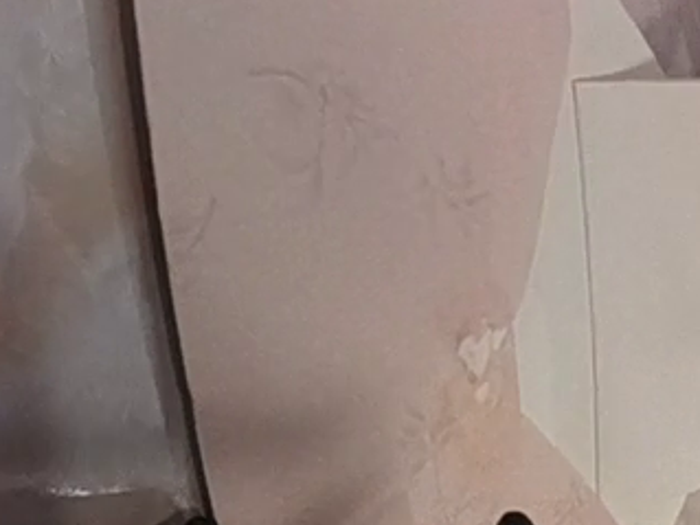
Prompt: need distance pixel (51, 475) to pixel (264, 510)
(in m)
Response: 0.033 m.

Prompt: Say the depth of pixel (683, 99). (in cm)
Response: 17.0 cm.

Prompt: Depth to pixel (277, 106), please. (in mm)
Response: 109 mm.

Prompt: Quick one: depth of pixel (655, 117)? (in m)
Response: 0.171 m.

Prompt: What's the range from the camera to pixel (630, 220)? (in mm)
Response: 176 mm.

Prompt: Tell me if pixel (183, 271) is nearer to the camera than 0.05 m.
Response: No.

